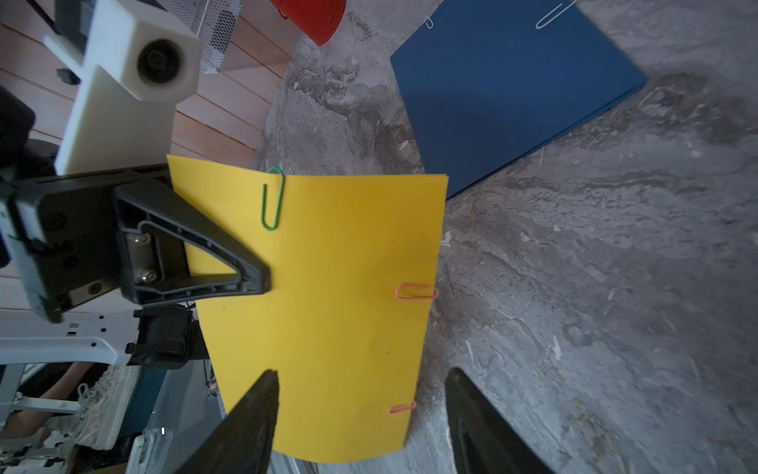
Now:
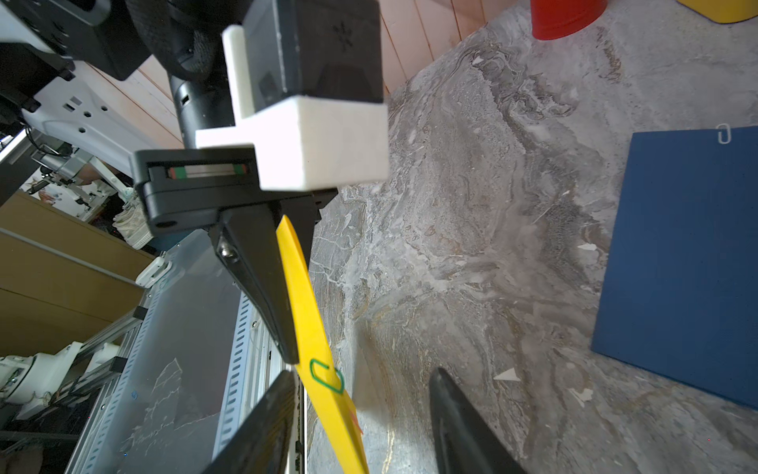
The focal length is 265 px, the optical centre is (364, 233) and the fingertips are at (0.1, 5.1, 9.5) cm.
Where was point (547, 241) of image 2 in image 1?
[383, 161]
